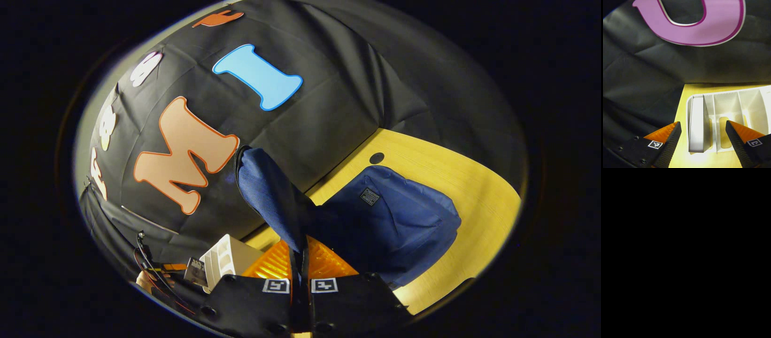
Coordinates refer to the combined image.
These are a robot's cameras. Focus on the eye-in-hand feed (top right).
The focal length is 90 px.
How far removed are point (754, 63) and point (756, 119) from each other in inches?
9.93

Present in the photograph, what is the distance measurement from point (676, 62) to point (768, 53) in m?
0.358

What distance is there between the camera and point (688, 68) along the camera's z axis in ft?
1.155

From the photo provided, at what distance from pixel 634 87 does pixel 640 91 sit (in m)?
0.040

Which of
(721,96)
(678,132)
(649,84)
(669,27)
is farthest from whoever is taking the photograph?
(649,84)

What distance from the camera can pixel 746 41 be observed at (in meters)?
0.191

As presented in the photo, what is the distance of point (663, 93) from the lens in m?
0.471

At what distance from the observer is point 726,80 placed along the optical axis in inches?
15.43

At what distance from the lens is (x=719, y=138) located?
288 mm

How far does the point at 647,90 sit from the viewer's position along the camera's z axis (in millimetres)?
407

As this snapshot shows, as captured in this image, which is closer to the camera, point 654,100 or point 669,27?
point 669,27

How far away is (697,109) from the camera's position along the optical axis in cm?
20.3

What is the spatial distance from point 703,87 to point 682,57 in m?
0.284

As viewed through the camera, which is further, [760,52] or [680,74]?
[680,74]

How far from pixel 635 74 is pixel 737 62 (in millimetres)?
417

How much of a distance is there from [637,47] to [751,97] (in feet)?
1.535

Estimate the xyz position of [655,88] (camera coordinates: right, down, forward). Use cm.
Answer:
(-16.2, 2.5, 42.9)

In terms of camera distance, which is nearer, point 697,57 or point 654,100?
point 697,57

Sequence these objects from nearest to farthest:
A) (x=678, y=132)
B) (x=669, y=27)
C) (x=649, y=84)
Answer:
(x=678, y=132), (x=669, y=27), (x=649, y=84)

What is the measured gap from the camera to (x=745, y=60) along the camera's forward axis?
255 millimetres

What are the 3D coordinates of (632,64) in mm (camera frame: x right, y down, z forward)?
(-226, -88, 295)

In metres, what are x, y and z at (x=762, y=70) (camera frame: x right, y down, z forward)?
(0.334, -0.070, 0.277)

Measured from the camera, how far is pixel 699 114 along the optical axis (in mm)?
192
